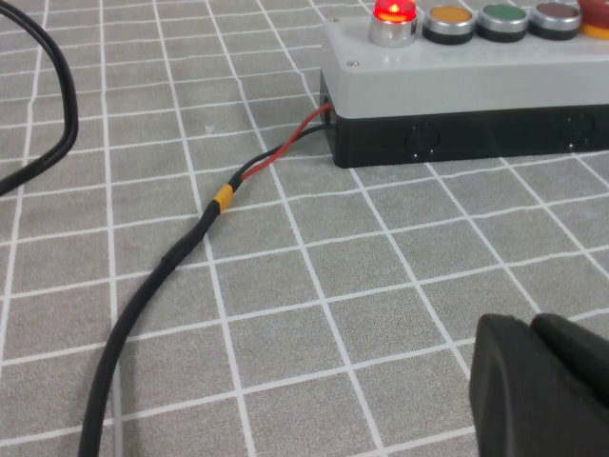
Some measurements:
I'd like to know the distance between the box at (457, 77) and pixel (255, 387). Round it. 20 cm
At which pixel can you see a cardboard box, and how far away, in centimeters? cardboard box not found
